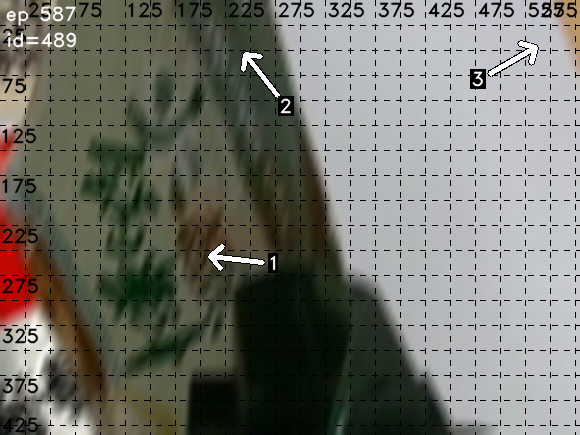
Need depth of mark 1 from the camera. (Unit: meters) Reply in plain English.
I'd say 0.117 metres.
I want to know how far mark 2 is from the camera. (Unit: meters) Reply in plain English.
Roughly 0.094 metres.
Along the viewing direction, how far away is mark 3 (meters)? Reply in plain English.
About 0.478 metres.
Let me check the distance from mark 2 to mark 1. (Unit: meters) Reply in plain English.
0.035 metres or so.
